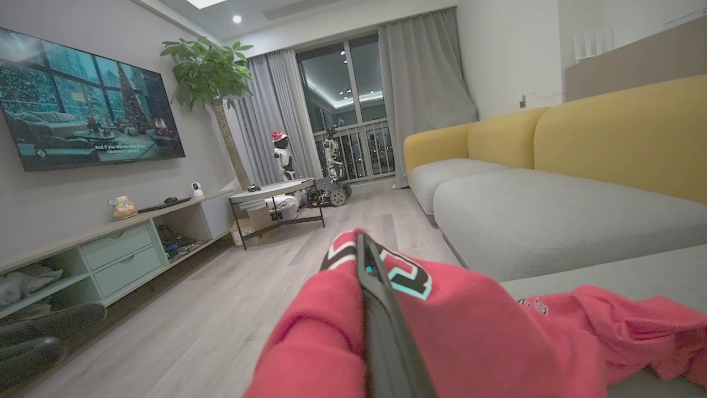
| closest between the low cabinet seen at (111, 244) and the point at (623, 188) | point at (623, 188) |
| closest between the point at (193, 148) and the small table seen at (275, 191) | small table seen at (275, 191) |
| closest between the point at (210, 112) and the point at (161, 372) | point at (161, 372) |
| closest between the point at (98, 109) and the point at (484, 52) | point at (98, 109) |
